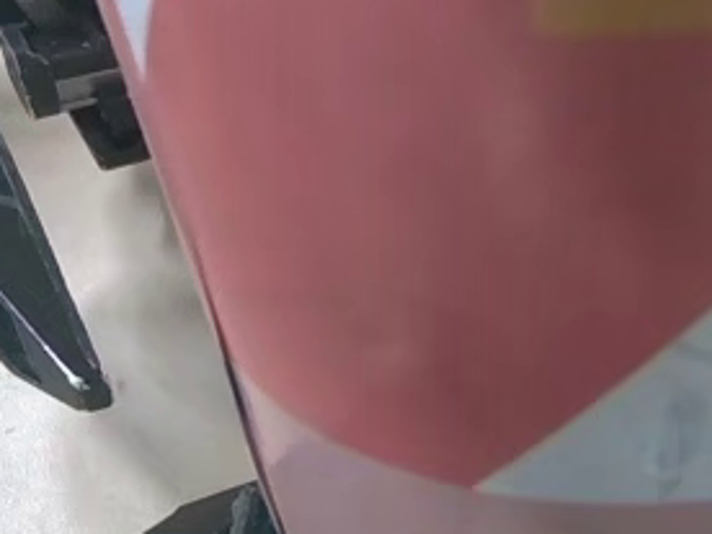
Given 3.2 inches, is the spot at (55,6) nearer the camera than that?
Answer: nope
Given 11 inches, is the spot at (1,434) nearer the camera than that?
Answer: yep
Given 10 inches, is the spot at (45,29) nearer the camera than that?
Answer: yep
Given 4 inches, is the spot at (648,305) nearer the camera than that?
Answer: yep
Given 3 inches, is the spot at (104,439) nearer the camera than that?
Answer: nope
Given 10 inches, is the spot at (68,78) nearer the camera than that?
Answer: yep
